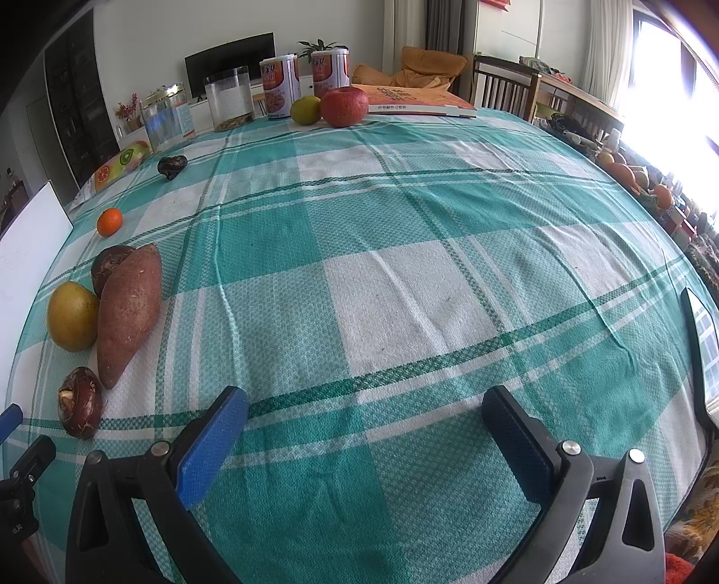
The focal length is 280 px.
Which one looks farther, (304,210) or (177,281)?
(304,210)

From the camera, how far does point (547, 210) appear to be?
20.3cm

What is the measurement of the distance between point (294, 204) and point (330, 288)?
0.310ft

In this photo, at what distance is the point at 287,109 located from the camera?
14.43 inches

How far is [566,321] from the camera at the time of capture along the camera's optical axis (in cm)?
13.2

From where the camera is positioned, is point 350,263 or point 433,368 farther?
point 350,263

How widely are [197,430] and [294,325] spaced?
7.1 cm

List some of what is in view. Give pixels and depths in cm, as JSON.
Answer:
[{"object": "apple", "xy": [344, 106], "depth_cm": 29.3}, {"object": "counter", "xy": [404, 292], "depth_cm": 14.4}, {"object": "green fruit", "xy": [305, 108], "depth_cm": 31.6}]

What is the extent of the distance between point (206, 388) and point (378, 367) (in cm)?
8.1

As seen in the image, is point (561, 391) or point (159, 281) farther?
point (159, 281)

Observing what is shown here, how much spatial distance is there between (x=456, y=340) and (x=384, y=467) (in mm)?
67

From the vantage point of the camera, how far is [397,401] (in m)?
0.11

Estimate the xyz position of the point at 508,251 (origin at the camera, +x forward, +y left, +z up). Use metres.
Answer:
(0.166, -0.098, 0.039)

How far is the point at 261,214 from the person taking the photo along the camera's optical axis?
0.19 m

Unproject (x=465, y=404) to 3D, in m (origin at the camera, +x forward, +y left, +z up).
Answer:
(0.108, -0.044, -0.041)

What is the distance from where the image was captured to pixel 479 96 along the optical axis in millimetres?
1588

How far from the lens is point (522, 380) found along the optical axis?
113 mm

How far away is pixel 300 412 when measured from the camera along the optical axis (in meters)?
0.11
